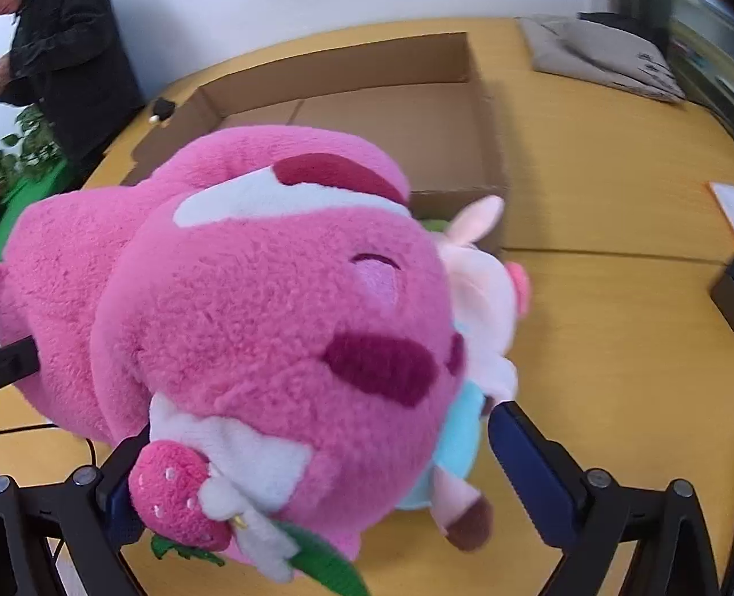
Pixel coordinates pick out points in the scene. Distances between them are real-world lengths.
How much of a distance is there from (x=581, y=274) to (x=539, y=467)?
0.244 m

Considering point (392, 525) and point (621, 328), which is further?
point (621, 328)

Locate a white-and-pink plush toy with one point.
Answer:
(483,274)

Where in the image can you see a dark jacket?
(65,51)

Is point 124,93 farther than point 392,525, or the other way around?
point 124,93

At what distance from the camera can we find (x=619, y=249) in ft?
0.873

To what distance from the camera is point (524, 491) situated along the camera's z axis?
0.081 metres

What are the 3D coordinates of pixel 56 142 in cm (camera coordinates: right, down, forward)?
(-91.3, -47.2, 65.9)

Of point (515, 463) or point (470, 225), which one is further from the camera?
point (470, 225)

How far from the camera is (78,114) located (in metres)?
0.629

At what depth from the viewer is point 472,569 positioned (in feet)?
0.563

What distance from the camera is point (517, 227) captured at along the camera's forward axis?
11.83 inches

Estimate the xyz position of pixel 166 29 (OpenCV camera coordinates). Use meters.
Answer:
(-0.613, -0.854, 0.726)

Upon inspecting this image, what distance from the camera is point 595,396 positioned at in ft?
0.697

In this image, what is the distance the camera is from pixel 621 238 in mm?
271

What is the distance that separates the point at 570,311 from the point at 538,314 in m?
0.030

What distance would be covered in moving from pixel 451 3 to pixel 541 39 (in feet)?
1.148

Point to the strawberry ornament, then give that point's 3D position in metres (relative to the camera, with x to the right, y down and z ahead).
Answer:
(174, 496), at (-0.040, 0.042, 0.057)

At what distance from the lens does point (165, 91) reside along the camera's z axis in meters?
0.865

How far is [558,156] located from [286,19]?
853 mm

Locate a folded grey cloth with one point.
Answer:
[602,51]
